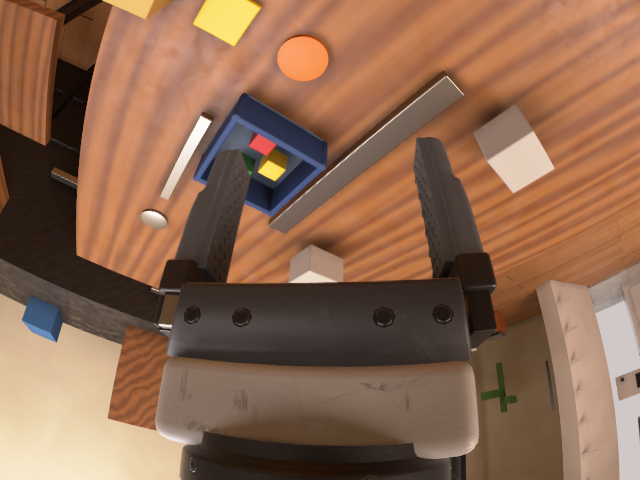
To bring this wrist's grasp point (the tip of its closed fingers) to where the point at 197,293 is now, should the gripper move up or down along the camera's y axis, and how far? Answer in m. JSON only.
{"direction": "down", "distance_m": 0.047}

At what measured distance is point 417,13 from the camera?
0.781ft

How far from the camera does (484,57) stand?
26.5 centimetres

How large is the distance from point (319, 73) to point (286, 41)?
1.87 inches

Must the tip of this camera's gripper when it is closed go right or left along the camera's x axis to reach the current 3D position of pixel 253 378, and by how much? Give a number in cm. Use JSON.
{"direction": "left", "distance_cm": 1.7}

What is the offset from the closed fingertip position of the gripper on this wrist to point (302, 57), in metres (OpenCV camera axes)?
(-0.020, -0.143, 0.151)

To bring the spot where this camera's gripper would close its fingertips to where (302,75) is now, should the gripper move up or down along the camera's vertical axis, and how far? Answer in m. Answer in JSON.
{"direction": "up", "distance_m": 0.131}

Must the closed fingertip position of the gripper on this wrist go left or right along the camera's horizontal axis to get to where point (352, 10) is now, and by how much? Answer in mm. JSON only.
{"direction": "right", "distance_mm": 26}

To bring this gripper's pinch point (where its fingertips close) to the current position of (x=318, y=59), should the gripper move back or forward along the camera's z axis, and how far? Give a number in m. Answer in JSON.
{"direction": "forward", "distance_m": 0.152}

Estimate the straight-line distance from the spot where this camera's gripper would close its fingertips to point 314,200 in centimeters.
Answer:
32.2

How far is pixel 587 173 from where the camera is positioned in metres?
0.371

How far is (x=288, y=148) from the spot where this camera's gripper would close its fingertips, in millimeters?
219

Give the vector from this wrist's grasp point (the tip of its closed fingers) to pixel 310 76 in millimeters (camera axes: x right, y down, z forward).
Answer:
(-13, -131, 169)

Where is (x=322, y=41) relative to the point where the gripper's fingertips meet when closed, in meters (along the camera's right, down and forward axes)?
(-0.001, -0.158, 0.145)

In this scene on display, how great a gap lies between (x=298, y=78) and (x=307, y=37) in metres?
0.047

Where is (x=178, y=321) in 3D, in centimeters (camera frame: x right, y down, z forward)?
(-3.4, 2.0, 7.1)

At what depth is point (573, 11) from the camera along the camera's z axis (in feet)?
0.637

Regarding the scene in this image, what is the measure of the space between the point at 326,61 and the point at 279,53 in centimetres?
4.7

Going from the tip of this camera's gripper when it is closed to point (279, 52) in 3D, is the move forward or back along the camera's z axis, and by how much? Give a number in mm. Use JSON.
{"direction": "forward", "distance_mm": 148}

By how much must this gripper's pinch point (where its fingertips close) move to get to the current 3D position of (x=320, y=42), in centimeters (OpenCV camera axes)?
(-0.3, -15.4, 14.0)
